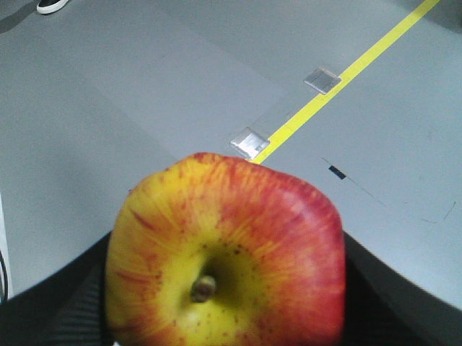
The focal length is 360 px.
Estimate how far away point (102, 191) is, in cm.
125.5
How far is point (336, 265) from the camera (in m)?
0.088
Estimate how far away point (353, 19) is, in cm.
170.3
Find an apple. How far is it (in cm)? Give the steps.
Location: (227, 248)
Edge pixels: (108, 249), (343, 249)
Size in the image = 343 - 108 = 235 px
Physical size ≈ 6.0 cm
Distance = focal length × physical size / size in the image = 360 × 6.0 / 235 = 9.2 cm
